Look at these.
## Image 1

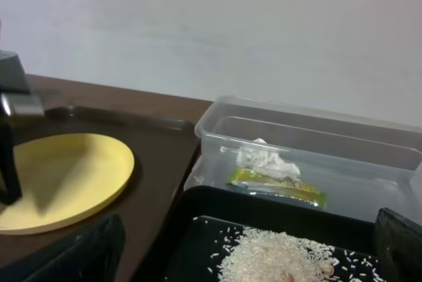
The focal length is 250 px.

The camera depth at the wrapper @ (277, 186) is 33.7 centimeters.
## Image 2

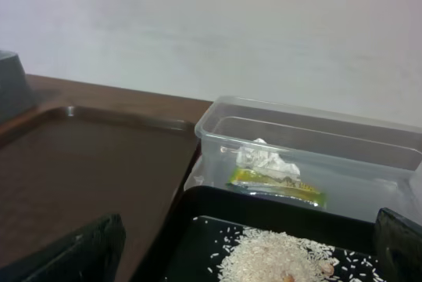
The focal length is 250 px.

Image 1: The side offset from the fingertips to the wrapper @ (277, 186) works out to 4.4 centimeters right.
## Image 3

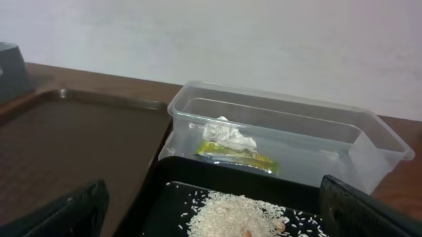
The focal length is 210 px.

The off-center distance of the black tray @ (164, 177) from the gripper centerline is 6.3 centimeters left.
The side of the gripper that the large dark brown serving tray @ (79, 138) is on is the left.
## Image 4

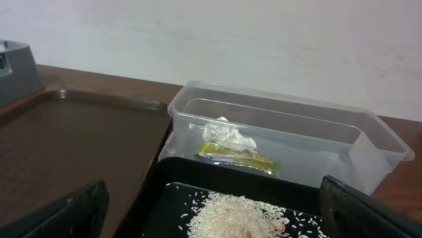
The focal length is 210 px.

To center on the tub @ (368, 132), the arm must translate right.
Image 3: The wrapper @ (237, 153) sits 25.5 centimeters from the gripper's fingertips.
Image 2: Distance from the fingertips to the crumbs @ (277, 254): 20.3 centimeters.
